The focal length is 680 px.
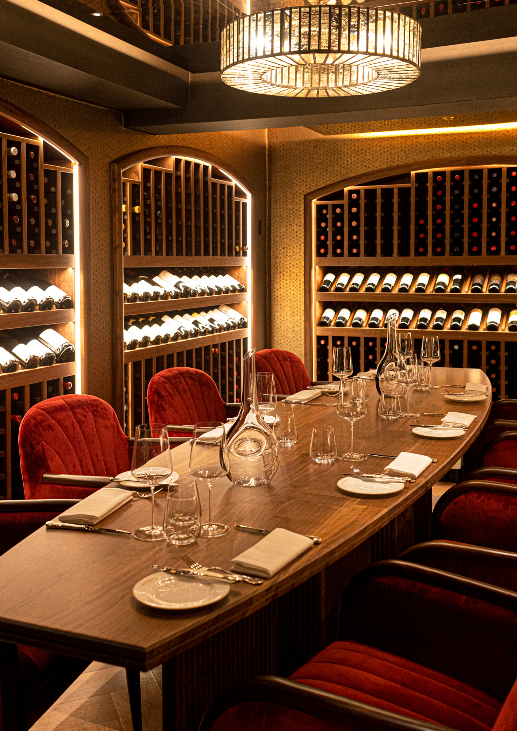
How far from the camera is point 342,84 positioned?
2736 mm

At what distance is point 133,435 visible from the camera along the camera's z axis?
4.72 m

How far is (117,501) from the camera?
1938 millimetres

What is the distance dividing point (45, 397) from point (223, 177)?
2811 mm

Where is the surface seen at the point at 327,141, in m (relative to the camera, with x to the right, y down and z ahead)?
(0.61, -1.98, 6.08)

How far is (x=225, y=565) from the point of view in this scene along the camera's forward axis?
5.02 ft

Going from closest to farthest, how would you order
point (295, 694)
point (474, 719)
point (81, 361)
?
point (295, 694) → point (474, 719) → point (81, 361)

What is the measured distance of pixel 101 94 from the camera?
3.82m

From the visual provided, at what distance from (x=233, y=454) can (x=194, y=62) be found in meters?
2.91

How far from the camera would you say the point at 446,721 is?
148 cm

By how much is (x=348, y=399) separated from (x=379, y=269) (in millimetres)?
3587

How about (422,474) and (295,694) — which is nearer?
(295,694)

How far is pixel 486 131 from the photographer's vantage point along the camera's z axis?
547 cm

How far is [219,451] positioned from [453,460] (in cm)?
93

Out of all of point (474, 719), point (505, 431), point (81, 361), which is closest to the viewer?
point (474, 719)

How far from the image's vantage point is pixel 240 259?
19.6 feet

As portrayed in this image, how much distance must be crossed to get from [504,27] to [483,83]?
32 cm

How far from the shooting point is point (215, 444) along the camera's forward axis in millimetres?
2152

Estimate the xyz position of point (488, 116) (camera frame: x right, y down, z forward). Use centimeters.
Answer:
(180, -195, 537)

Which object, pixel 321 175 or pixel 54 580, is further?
pixel 321 175

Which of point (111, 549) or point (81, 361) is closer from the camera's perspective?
point (111, 549)

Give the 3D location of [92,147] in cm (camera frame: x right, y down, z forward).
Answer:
(-100, -131, 412)

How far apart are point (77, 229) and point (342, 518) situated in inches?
112
